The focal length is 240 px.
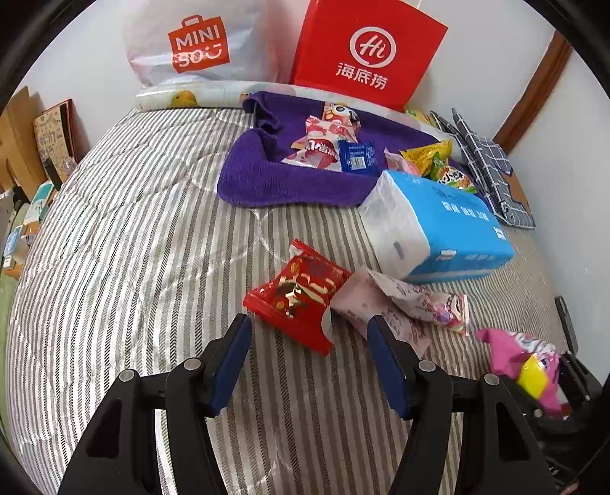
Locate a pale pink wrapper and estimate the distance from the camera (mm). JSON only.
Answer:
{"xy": [411, 301], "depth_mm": 139}

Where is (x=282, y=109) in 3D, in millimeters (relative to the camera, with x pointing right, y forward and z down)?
(-39, 294, -220)

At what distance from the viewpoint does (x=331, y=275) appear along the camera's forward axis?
5.57 inches

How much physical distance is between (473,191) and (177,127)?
1.314 feet

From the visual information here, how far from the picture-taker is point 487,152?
0.448 metres

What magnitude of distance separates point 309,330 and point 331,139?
7.49 inches

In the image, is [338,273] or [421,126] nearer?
[338,273]

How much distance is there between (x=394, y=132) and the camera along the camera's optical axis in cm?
35.2

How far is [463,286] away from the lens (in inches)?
8.16

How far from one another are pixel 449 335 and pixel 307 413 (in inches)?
5.33

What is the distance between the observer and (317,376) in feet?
0.419

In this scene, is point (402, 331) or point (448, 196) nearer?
point (402, 331)

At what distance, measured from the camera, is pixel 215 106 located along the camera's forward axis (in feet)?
0.926

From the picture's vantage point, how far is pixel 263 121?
0.760ft

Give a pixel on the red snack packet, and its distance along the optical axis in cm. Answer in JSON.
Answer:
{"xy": [297, 292], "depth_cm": 12.8}

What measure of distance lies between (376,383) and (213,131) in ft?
1.047

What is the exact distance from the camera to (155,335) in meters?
0.114

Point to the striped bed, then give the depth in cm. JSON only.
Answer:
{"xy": [132, 229], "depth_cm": 14.9}

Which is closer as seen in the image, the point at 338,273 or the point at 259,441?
the point at 259,441

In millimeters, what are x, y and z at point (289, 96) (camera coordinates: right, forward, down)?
(-29, 287, -241)
